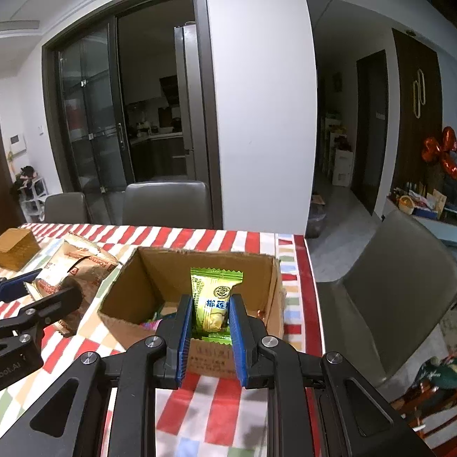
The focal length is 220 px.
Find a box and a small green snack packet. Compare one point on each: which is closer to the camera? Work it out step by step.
Box: pixel (153, 278), depth: about 39.3 cm
Small green snack packet: pixel (212, 284), depth: about 12.3 cm
Depths: 12.3 < 39.3
Answer: small green snack packet
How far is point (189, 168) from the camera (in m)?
1.65
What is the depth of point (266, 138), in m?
1.14
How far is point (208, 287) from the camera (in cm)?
12.2
